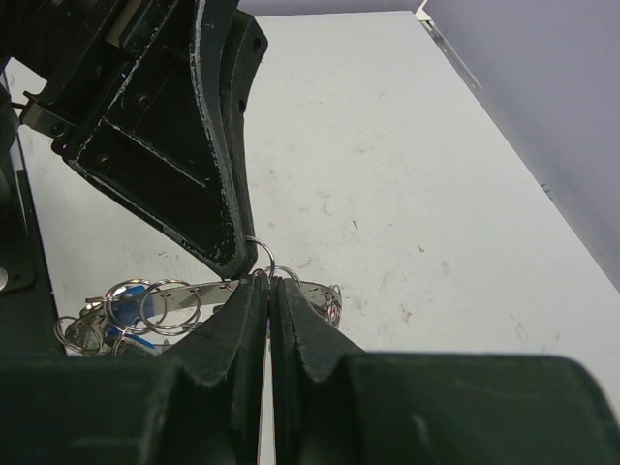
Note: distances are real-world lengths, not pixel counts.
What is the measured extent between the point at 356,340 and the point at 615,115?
507 mm

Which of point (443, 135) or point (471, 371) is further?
point (443, 135)

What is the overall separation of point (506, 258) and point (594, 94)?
0.933 ft

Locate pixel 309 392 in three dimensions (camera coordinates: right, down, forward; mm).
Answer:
(0, 22, 57)

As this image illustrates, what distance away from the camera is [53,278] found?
1.260 feet

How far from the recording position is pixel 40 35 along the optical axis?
0.18 meters

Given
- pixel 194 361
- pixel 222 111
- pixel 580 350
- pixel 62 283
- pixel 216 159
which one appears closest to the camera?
pixel 194 361

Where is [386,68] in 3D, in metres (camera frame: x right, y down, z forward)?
(0.126, -0.276, 0.715)

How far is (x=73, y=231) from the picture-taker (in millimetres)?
412

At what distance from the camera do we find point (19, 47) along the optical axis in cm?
19.6

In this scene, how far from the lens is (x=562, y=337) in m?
0.56

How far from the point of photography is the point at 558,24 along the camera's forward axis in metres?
0.66

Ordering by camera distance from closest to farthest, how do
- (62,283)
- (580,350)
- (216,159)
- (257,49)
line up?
(216,159)
(257,49)
(62,283)
(580,350)

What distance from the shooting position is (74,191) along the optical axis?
17.04 inches

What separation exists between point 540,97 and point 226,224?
72.6cm

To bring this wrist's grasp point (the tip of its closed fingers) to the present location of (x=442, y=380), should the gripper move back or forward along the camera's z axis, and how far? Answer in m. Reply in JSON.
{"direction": "back", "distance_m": 0.115}

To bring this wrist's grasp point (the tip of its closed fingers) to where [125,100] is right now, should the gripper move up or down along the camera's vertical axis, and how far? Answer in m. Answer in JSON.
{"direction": "up", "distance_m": 0.070}

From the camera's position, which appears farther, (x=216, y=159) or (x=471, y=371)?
(x=216, y=159)

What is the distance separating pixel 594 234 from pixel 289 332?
74.6 centimetres

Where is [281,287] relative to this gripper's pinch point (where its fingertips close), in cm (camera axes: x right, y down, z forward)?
(0.7, -0.2, -2.4)

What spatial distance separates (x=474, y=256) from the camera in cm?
58.0

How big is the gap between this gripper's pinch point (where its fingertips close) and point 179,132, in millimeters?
71

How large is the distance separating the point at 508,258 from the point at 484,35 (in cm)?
42.2

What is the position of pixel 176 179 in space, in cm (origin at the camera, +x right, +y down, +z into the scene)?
(-5.3, -2.1, 16.2)

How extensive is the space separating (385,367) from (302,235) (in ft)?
1.54

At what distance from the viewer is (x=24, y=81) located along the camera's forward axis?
1.553 ft

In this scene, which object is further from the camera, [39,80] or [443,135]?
[443,135]
